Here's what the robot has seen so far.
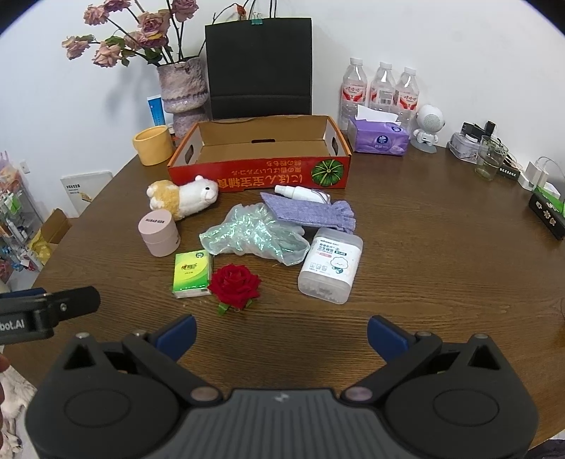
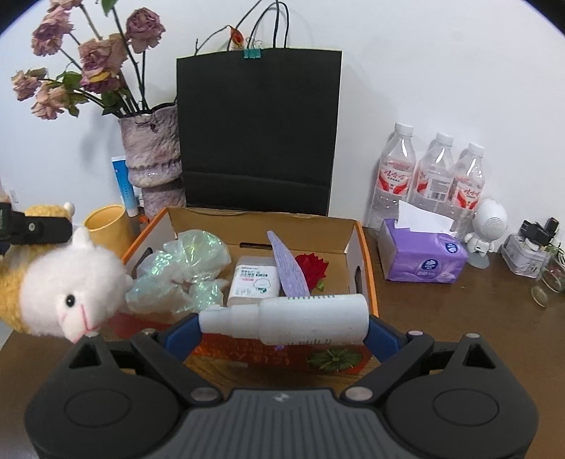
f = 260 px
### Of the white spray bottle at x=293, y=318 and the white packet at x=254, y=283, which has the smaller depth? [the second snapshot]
white spray bottle

